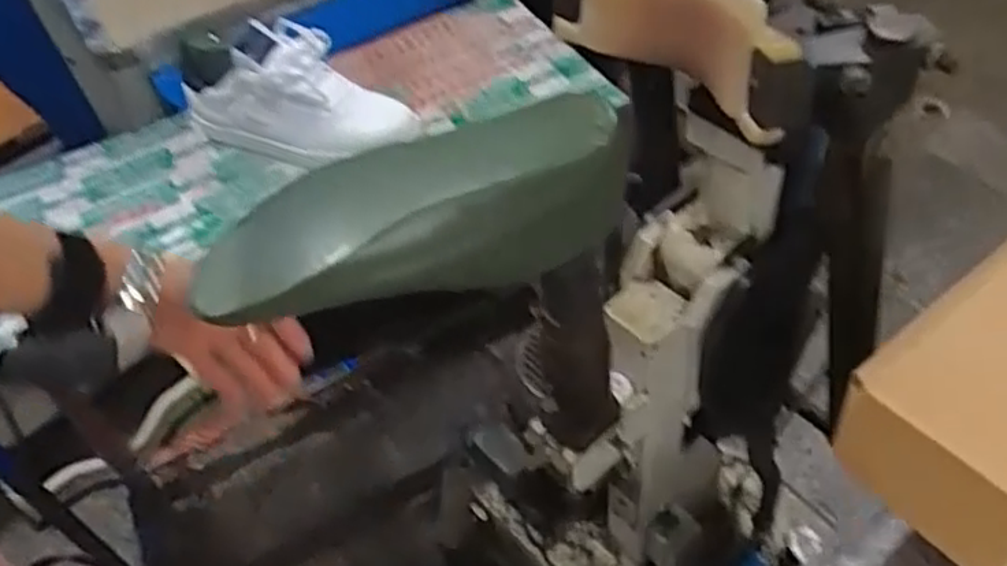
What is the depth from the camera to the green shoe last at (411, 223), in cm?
54.3
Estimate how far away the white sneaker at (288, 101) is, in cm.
102.4
